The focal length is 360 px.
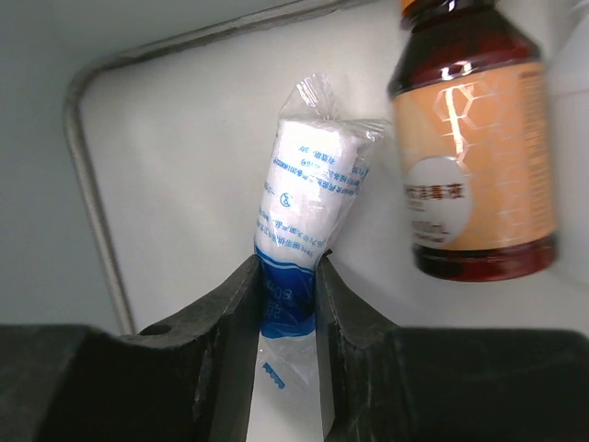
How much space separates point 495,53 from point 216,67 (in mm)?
106

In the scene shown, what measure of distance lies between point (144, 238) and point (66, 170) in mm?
46

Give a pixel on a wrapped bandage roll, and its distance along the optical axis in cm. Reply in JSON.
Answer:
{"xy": [308, 175], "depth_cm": 11.9}

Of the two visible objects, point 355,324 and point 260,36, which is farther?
point 260,36

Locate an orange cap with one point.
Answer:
[406,5]

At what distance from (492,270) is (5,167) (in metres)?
0.178

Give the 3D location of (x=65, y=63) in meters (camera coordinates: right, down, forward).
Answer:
(-0.098, -0.065, 0.148)

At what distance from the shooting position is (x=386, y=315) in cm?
15.4

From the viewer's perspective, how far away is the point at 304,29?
0.140 metres

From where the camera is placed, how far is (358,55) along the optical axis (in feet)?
0.450

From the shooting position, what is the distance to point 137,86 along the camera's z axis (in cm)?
16.0

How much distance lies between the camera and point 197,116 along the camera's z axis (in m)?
0.157

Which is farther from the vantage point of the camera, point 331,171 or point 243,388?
point 331,171

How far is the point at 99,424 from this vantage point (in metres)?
0.036

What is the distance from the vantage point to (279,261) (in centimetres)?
12.7

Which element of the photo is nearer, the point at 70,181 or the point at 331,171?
the point at 331,171

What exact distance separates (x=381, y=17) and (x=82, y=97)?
0.138m

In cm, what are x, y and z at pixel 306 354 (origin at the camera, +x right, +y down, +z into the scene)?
(0.2, 6.2, 16.5)

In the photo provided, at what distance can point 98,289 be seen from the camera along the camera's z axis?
176 millimetres
